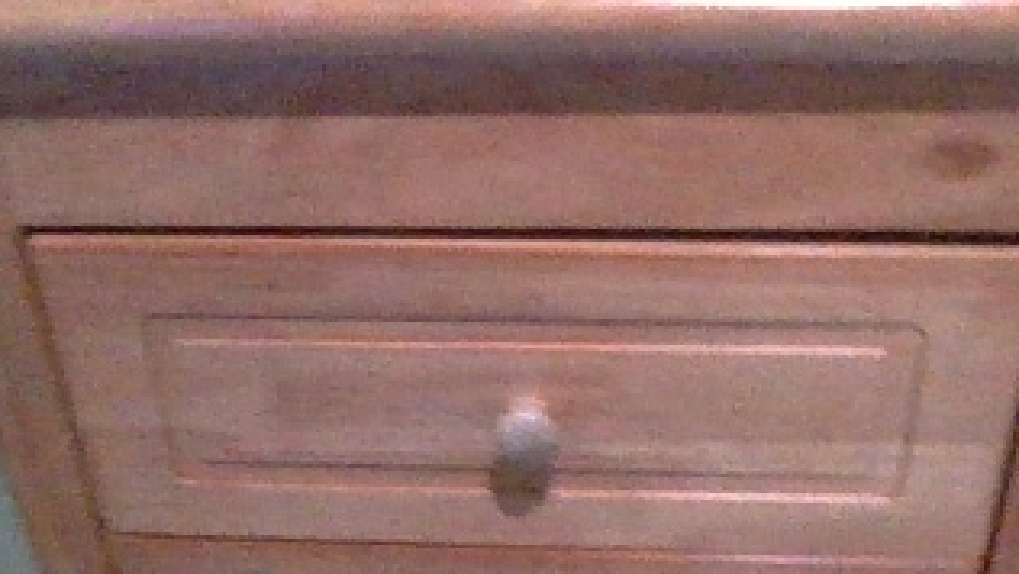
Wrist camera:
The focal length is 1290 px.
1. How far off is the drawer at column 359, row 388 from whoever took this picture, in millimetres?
513 millimetres
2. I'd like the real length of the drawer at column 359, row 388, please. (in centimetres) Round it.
38 centimetres
